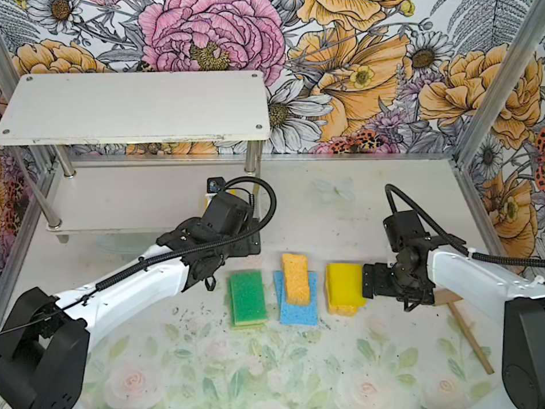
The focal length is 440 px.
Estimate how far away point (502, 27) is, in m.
1.002
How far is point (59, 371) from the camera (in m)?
0.442
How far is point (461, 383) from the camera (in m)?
0.848
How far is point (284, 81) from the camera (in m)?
1.108
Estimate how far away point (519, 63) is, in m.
1.044
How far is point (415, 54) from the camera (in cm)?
105.1
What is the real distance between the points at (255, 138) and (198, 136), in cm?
10.6
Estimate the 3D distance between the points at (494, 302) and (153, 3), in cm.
85.3
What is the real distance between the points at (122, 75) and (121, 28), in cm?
11.8
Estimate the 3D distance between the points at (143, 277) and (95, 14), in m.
0.683
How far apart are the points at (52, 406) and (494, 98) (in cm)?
117.7
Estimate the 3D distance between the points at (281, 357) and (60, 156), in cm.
69.0
